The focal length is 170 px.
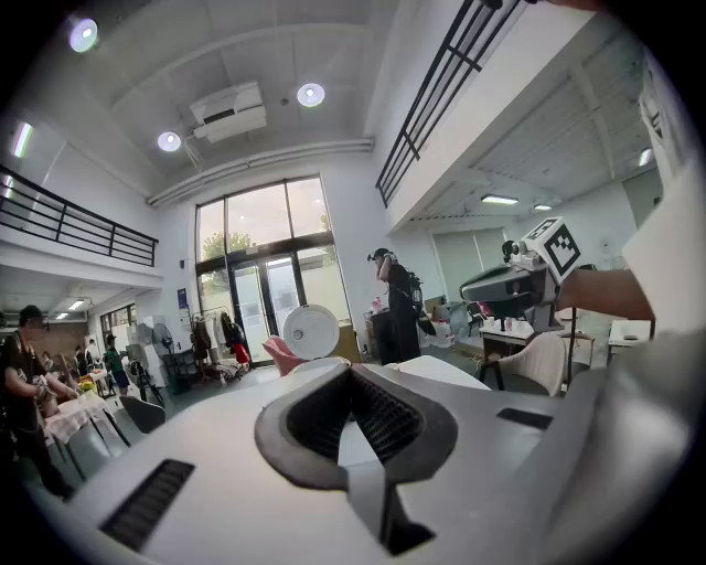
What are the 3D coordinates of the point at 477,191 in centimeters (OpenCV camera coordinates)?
(239.4, -168.3, 237.8)

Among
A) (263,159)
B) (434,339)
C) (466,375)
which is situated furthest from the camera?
(263,159)

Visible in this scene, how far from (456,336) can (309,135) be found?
5.56 metres

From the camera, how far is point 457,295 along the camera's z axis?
3603 millimetres

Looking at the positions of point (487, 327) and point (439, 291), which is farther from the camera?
point (439, 291)

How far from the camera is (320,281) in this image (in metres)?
3.58

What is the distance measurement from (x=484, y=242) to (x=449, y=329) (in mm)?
3255

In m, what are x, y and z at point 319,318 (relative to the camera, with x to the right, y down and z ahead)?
(-0.133, 0.172, 0.777)

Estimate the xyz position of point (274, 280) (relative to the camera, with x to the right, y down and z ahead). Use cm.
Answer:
(-160.3, -3.6, 347.7)

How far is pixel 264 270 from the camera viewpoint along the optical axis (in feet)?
11.34

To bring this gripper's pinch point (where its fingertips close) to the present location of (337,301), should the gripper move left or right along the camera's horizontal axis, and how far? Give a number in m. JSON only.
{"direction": "left", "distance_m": 0.230}

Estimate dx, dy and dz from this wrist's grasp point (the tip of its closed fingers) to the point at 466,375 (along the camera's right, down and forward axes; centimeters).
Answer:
(52.0, 36.2, 47.9)

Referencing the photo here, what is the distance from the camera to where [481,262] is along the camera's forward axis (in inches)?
150.34

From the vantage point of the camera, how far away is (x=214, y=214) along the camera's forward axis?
343.8cm

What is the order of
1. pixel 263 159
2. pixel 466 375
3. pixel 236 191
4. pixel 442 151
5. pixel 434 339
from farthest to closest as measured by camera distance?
pixel 236 191 → pixel 263 159 → pixel 434 339 → pixel 442 151 → pixel 466 375

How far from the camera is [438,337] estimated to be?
2608 mm

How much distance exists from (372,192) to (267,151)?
2.60m

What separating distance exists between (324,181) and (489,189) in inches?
137.85

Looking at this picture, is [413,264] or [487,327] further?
[413,264]

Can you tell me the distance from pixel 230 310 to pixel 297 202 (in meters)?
2.97

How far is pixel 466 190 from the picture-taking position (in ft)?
7.70

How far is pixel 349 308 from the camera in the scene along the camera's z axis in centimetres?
348.7

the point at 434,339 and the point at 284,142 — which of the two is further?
the point at 284,142

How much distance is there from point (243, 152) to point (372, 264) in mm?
4067

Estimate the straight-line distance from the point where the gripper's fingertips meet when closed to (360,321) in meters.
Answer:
3.31

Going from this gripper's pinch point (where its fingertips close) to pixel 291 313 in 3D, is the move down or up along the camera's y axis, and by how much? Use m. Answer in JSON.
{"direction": "down", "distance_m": 0.095}

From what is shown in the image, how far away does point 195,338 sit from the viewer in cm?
259.1
